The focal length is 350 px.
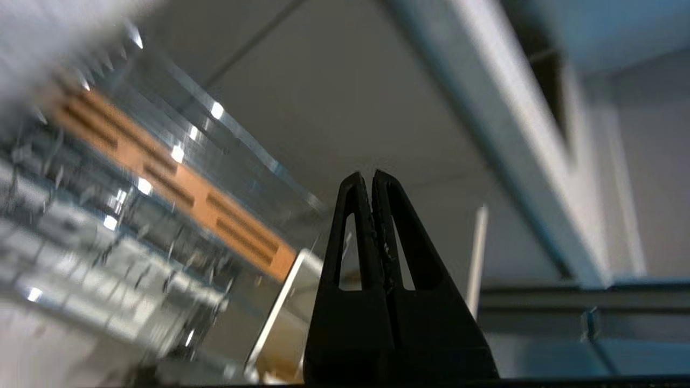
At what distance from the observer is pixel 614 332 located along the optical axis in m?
0.51

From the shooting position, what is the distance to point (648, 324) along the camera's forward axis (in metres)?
0.48

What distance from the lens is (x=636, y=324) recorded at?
19.33 inches

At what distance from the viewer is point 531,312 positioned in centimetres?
58.7

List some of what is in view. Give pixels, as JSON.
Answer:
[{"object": "wooden strip", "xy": [178, 184]}]

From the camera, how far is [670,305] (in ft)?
1.54

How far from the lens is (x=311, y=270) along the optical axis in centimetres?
45.4
